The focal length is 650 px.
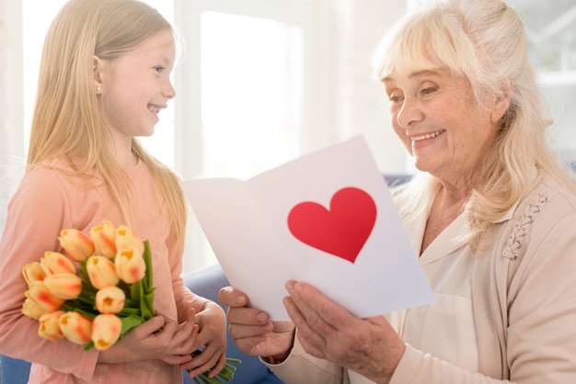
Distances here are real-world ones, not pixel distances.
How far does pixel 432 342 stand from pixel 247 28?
2.63 metres

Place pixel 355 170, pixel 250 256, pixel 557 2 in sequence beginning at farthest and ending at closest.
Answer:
pixel 557 2
pixel 250 256
pixel 355 170

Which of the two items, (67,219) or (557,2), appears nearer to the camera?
(67,219)

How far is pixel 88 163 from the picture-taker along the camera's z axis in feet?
3.85

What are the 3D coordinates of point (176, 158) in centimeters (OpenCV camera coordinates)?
(-56, -17, 327)

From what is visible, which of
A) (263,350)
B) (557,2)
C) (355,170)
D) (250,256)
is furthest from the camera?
(557,2)

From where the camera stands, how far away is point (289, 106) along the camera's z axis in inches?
161

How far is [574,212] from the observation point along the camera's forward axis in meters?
1.26

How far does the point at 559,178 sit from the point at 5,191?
1.68 meters

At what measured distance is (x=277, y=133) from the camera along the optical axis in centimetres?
395

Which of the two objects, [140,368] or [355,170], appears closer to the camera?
[355,170]

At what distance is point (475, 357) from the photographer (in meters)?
1.31

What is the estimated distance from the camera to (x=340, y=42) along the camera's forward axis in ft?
13.7

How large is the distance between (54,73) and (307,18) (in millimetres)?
3035

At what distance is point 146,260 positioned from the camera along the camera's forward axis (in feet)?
3.24

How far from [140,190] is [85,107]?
0.20 metres

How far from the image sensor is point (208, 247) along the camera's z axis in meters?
3.15

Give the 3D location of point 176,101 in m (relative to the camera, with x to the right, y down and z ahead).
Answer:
(-0.55, -0.45, 3.23)

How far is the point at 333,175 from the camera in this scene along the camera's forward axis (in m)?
0.94

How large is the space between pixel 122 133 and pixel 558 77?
335 centimetres

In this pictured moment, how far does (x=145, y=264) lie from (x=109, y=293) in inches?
3.9

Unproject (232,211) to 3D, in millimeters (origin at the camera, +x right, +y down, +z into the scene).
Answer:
(-90, 32, 1053)

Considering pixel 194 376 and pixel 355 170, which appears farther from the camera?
pixel 194 376
